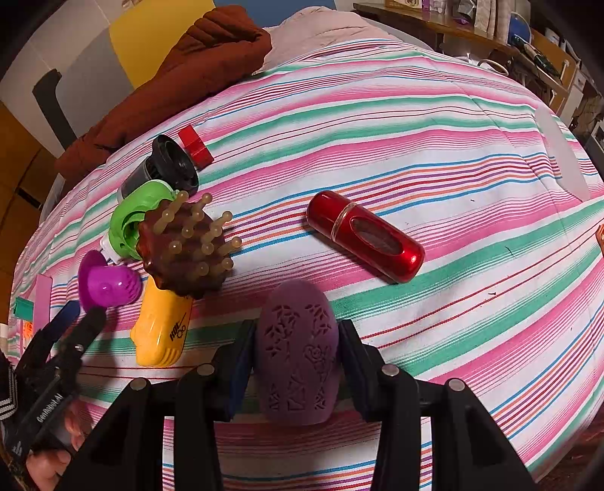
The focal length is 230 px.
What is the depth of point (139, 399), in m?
0.056
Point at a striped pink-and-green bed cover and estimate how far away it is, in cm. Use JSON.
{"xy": [433, 140], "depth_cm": 15.8}
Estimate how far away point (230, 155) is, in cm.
19.3
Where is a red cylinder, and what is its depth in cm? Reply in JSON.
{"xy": [342, 220], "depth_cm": 12.7}
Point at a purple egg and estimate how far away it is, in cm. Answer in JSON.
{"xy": [296, 370], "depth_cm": 9.2}
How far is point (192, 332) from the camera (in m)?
0.140
